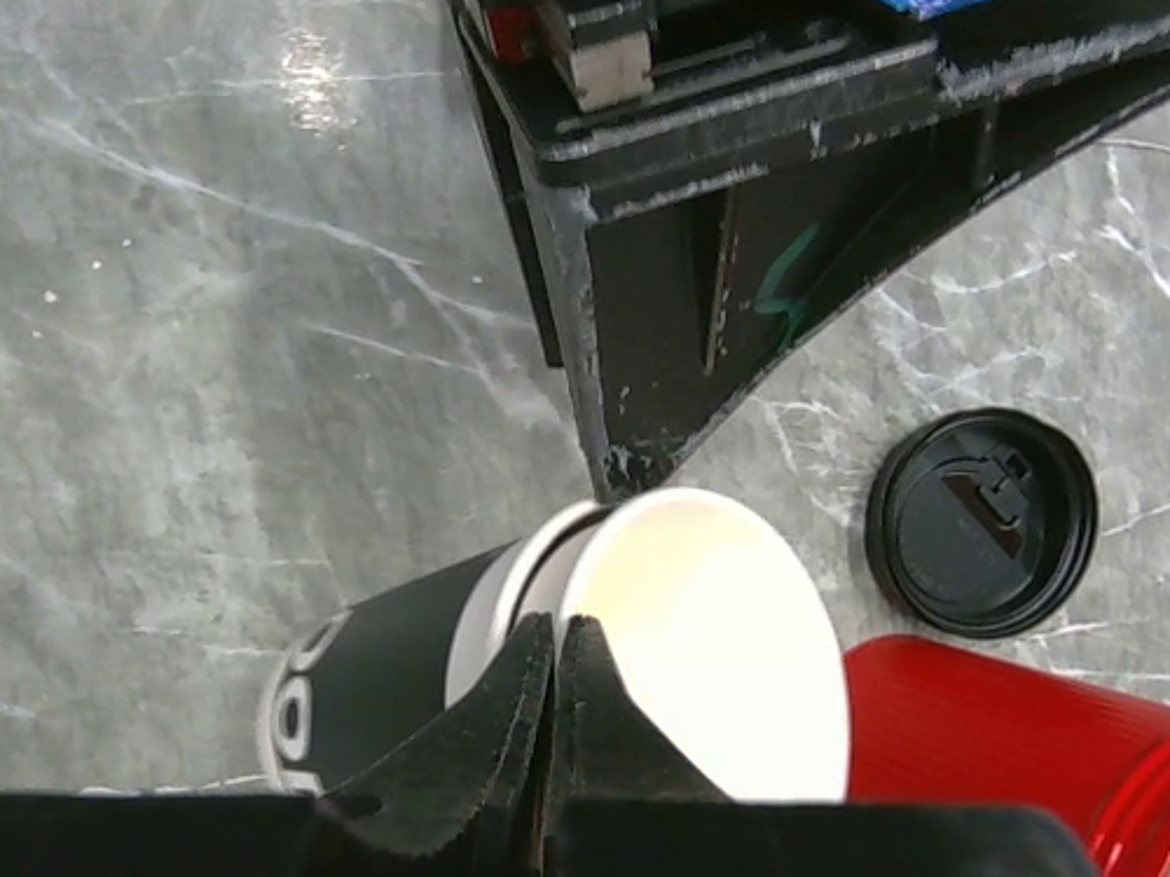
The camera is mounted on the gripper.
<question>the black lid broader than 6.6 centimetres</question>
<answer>Yes</answer>
